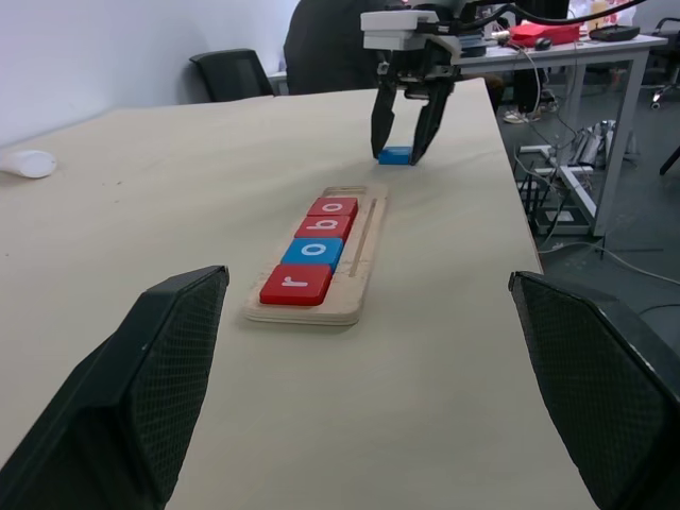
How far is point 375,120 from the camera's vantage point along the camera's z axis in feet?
1.249

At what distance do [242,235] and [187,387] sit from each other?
0.764 ft

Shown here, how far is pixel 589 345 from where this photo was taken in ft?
0.234

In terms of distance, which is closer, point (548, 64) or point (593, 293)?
point (593, 293)

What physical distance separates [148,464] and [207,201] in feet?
1.081

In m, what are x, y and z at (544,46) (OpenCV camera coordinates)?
(0.500, -0.521, 1.005)

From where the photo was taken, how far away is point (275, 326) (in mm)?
206

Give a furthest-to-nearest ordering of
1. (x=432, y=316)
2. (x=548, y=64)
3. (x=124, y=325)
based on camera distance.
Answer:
(x=548, y=64), (x=432, y=316), (x=124, y=325)

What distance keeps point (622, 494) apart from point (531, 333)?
0.036 metres

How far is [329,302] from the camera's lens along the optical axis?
0.207 metres

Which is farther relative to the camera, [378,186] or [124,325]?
[378,186]

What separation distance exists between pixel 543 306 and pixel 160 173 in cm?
45.8

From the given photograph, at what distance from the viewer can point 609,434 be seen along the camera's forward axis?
0.217 feet

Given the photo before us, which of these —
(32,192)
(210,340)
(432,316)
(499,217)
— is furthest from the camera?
(32,192)

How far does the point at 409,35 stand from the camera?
31.0 cm

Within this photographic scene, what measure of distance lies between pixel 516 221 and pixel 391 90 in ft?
0.544

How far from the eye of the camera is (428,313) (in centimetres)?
19.9

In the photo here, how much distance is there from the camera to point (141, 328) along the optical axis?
66mm

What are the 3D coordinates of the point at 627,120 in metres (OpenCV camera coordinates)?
(0.740, -0.357, 1.058)

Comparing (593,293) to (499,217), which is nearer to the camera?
(593,293)

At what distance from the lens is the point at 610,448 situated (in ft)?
0.217

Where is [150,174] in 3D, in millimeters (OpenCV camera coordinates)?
(-211, -94, 463)

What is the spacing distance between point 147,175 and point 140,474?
0.455m
